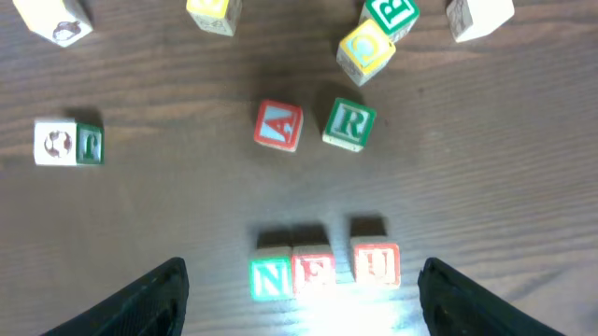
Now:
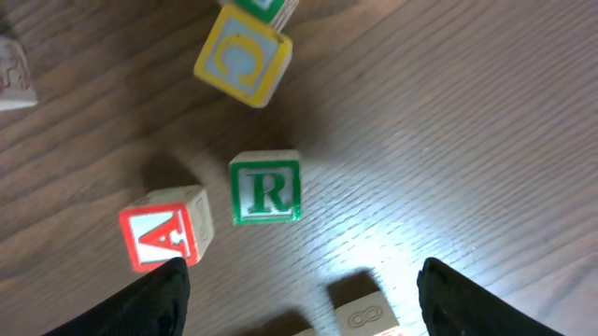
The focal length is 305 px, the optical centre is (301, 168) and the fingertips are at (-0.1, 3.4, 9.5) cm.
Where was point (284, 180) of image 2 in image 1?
[363, 119]
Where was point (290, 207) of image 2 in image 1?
[359, 137]
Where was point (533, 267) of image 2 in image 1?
[498, 265]
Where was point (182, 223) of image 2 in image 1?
[294, 122]
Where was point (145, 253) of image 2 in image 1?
[265, 130]
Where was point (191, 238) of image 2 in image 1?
[295, 132]
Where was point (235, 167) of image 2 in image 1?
[338, 101]
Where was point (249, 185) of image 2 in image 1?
[342, 114]
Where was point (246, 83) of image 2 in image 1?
[364, 59]
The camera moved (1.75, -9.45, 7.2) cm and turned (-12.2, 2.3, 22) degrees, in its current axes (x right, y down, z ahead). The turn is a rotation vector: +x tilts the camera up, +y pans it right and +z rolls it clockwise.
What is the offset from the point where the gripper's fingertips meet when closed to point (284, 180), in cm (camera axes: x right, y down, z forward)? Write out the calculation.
Same point in image 1: (363, 119)
Lens distortion: small
Without the rotation = (363, 119) rotated by (12.2, -2.3, -22) degrees = (317, 32)
Shift in y = 32 - 180 = -148 px
Pixels from centre = 32 - 168 = -136 px
Depth = (focal length × move down - pixels from centre × move ahead) / shift = (305 × (-9.45) - (-136) × 7.2) / (-148) = (-2882.25 - (-979.2)) / (-148) = -1903.05 / (-148) = 12.9 cm
Right of the camera = (x - centre x) × depth / focal length = (284 - 301) × 12.9 / 305 = -0.7 cm
Down from the camera = (y - centre y) × depth / focal length = (180 - 168) × 12.9 / 305 = 0.5 cm
From the fingertips = (right, down, depth) - fingertips = (-0.7, 0.5, 12.9) - (-0.1, 3.4, 9.5) = (-0.6, -2.9, 3.4) cm
Is that point where the fingertips would close? no
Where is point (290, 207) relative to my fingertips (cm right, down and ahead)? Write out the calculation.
Same point in image 1: (359, 137)
Lens distortion: small
Without the rotation = (359, 137) rotated by (12.2, -2.3, -22) degrees = (320, 52)
Shift in y = 52 - 207 = -155 px
Pixels from centre = 52 - 168 = -116 px
Depth = (focal length × move down - pixels from centre × move ahead) / shift = (305 × (-9.45) - (-116) × 7.2) / (-155) = (-2882.25 - (-835.2)) / (-155) = -2047.05 / (-155) = 13.2 cm
Right of the camera = (x - centre x) × depth / focal length = (290 - 301) × 13.2 / 305 = -0.5 cm
Down from the camera = (y - centre y) × depth / focal length = (207 - 168) × 13.2 / 305 = 1.7 cm
From the fingertips = (right, down, depth) - fingertips = (-0.5, 1.7, 13.2) - (-0.1, 3.4, 9.5) = (-0.4, -1.7, 3.7) cm
Is that point where the fingertips would close? no
